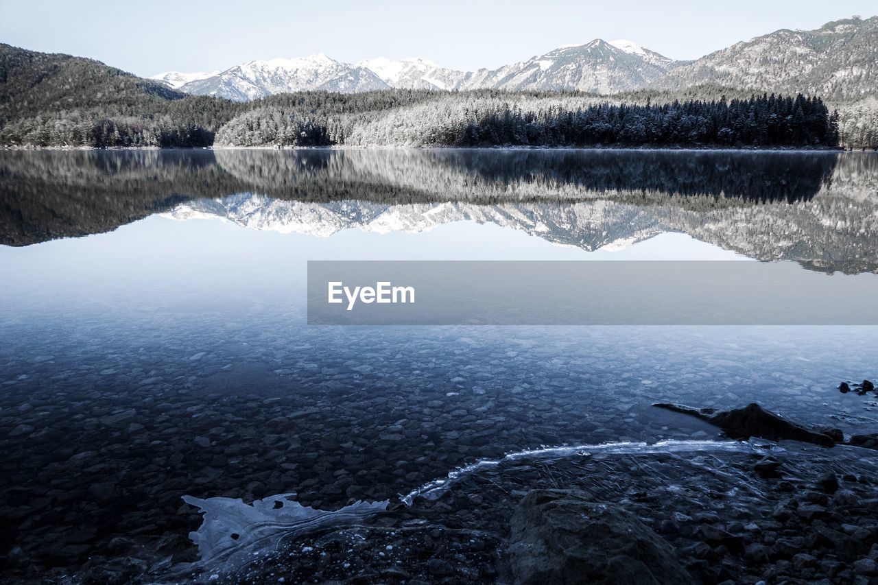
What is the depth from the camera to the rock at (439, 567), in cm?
617.6
